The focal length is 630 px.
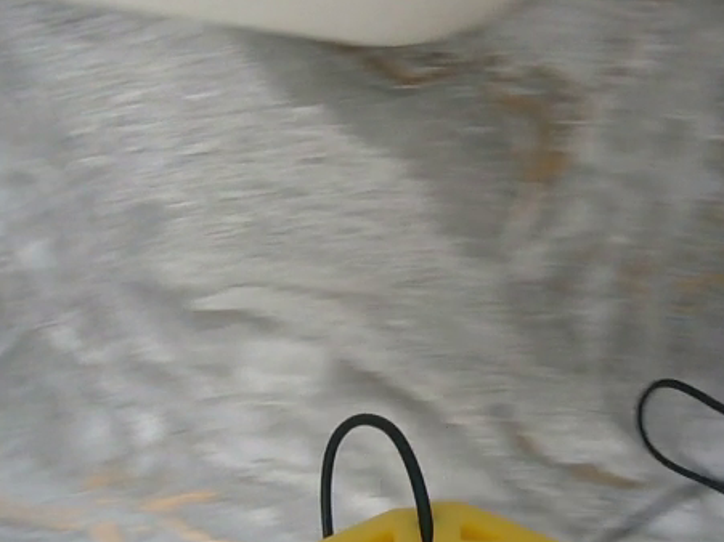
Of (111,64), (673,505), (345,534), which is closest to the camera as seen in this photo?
(345,534)

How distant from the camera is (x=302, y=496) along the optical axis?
0.155 meters

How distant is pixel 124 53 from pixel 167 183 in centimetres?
3.5

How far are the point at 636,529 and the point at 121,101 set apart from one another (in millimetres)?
168

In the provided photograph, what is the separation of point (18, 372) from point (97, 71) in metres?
0.079

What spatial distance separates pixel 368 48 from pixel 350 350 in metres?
0.076

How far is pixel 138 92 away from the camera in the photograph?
166mm

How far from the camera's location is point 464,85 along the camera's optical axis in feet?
0.518

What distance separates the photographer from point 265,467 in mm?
157

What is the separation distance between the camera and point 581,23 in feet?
0.512

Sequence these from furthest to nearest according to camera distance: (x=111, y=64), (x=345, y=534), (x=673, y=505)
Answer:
(x=111, y=64) → (x=673, y=505) → (x=345, y=534)

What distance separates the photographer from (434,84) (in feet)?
0.521

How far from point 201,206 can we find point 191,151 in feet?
0.046

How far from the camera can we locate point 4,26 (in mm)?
170

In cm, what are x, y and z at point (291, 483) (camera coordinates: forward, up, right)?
(15.6, -5.3, -1.7)

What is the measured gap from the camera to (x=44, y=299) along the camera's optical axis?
0.165 meters

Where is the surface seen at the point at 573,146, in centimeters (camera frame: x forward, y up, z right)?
(15.4, 3.1, 5.3)

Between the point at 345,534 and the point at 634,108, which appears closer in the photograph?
the point at 345,534

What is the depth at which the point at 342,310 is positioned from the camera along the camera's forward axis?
0.157 meters

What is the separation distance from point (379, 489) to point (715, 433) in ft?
0.278

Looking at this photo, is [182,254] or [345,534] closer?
[345,534]

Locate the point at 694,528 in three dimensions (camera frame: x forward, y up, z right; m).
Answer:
(0.145, -0.064, 0.082)

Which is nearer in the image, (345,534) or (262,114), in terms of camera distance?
(345,534)
